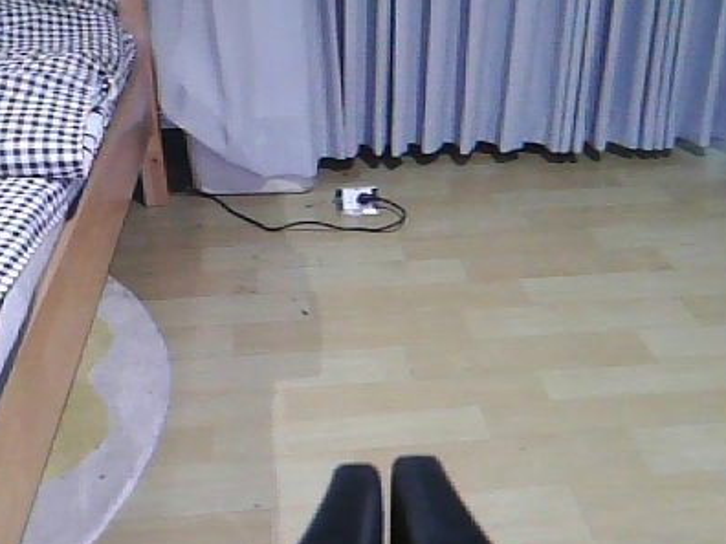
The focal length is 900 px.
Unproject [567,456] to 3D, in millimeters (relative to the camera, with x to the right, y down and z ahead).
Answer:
(348, 316, 1532)

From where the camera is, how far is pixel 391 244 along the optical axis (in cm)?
225.0

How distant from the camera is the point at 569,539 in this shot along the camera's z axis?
1.365 m

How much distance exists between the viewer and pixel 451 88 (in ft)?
8.606

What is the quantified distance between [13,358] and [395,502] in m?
1.074

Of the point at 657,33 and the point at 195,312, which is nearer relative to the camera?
the point at 195,312

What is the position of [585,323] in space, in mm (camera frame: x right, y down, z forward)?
(473, 109, 1913)

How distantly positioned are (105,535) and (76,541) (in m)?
0.042

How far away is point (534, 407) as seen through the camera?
165.6 cm

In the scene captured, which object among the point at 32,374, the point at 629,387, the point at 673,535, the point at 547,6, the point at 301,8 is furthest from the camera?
the point at 547,6

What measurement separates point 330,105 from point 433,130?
0.312 meters

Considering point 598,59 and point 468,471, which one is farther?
point 598,59

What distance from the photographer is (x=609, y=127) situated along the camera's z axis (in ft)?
8.834

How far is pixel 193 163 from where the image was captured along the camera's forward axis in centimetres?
247.4

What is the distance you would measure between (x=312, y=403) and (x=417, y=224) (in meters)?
0.804

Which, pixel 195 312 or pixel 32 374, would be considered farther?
pixel 195 312

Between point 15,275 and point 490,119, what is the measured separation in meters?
1.798

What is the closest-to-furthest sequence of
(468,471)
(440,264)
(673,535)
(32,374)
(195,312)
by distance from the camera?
(32,374)
(673,535)
(468,471)
(195,312)
(440,264)

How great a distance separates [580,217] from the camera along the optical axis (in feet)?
7.839

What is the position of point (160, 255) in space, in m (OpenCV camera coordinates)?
(-0.486, -0.039, 2.202)

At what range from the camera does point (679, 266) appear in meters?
2.142

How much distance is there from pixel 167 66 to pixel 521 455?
4.517 ft

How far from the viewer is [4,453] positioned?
1.024m
